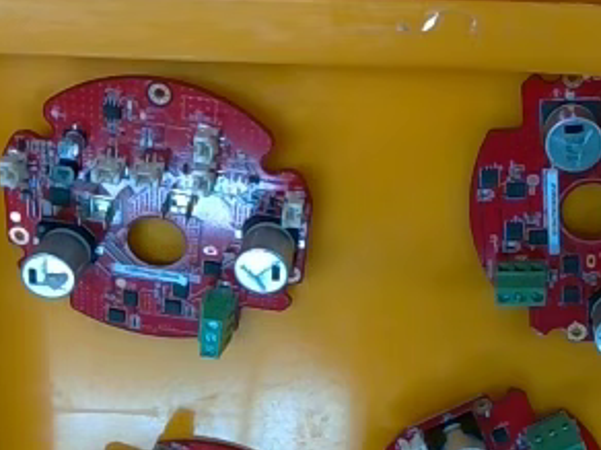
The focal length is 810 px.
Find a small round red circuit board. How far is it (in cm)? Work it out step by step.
Location: (77, 208)
Edge pixels: (3, 157), (304, 254)
Apparent span = sqrt((304 - 3)^2 + (254 - 157)^2) = 316 px
True span: about 9.1 cm
Distance = focal length * true span / apparent span = 810 * 9.1 / 316 = 23.3 cm
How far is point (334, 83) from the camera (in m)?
0.24
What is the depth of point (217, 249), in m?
0.25
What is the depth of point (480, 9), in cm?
16.9
